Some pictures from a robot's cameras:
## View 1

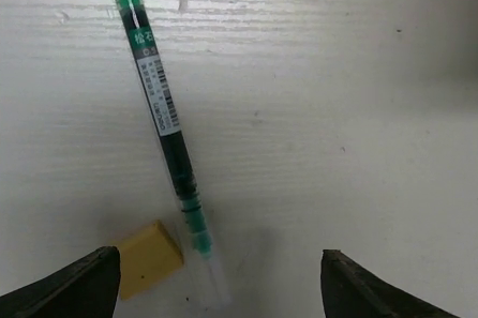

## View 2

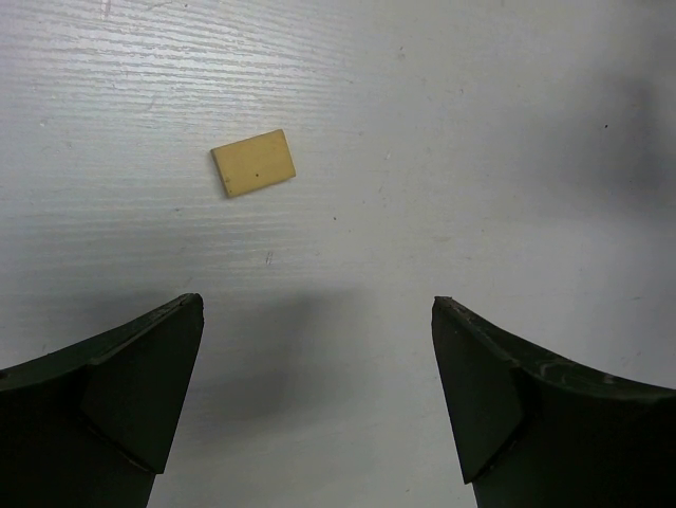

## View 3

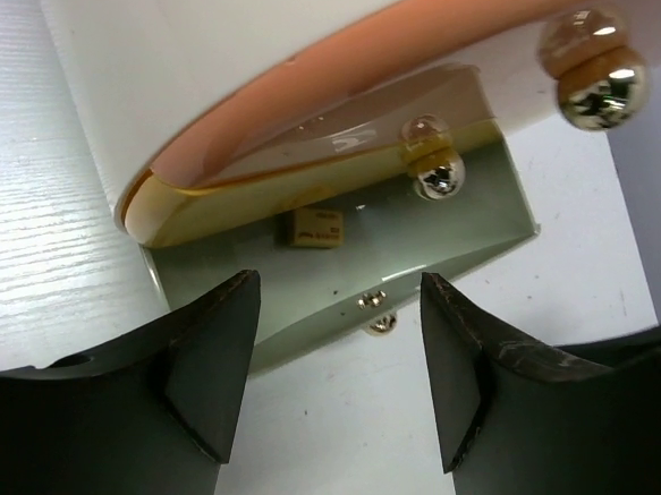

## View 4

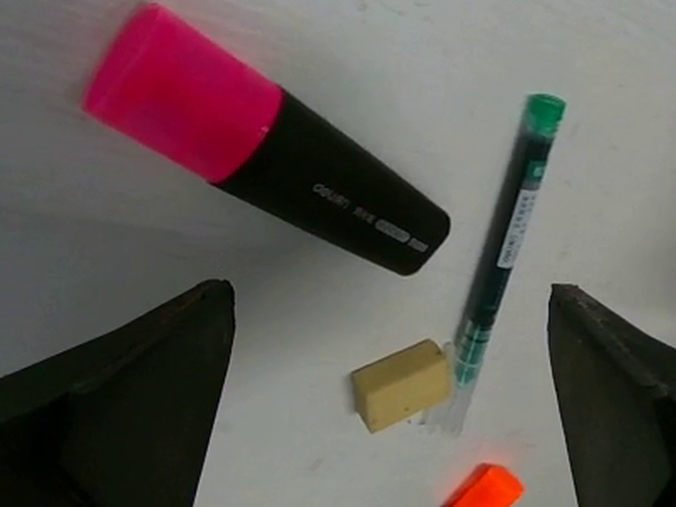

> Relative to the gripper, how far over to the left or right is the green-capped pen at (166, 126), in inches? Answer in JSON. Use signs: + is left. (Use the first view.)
{"left_in": 0.8}
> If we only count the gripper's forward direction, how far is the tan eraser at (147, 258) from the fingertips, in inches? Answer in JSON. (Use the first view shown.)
{"estimate_in": 0.6}
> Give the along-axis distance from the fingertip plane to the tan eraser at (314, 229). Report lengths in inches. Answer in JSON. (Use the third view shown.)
{"estimate_in": 3.4}
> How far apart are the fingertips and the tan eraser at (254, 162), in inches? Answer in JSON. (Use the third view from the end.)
{"estimate_in": 2.9}
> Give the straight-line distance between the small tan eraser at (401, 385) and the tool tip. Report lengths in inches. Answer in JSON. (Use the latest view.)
{"estimate_in": 3.4}
